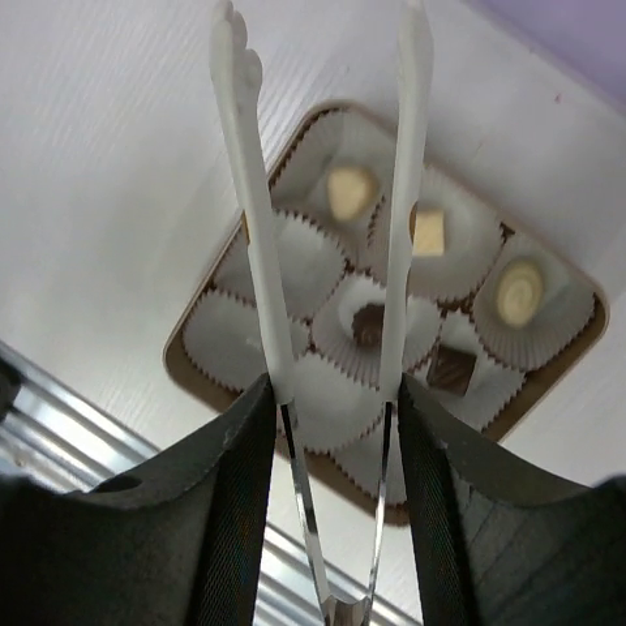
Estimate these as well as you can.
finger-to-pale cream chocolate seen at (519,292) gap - 17.8 centimetres
